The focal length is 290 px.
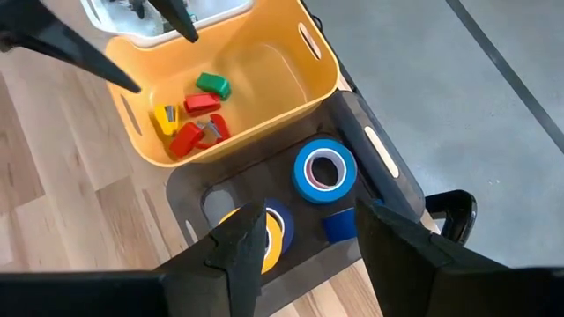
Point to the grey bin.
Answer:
(189, 177)

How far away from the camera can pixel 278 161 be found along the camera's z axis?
0.329 m

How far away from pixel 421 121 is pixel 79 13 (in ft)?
4.407

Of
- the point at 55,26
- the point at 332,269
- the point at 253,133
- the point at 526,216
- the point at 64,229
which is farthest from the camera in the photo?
the point at 526,216

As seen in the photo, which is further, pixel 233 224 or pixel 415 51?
pixel 415 51

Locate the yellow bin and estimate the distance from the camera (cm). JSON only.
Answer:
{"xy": [265, 65], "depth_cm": 35.6}

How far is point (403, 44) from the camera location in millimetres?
1463

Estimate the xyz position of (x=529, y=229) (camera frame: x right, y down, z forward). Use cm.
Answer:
(107.5, 32.0, 125.2)

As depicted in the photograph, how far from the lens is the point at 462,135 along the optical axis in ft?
4.430

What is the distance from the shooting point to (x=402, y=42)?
1.464 metres

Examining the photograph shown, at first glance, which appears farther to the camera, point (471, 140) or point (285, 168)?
point (471, 140)

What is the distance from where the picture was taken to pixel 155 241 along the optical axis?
29.6 centimetres

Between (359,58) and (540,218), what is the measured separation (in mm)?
1106

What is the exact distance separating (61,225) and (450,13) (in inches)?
74.83

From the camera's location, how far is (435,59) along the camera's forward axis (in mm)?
1456

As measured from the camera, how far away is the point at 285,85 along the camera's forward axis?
13.79 inches

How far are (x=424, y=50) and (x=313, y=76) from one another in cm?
140.4

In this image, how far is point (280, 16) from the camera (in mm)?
321

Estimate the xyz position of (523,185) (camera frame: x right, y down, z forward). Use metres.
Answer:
(1.093, 0.129, 1.306)
